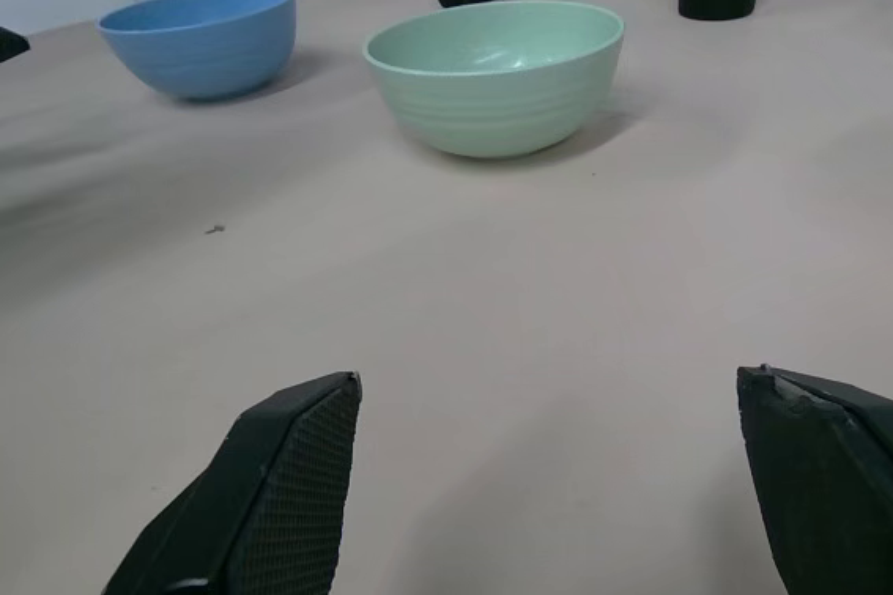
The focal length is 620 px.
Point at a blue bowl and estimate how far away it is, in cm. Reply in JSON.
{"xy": [222, 41], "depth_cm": 37.9}
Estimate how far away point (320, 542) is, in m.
0.08
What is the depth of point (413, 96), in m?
0.27
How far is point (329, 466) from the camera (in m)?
0.09
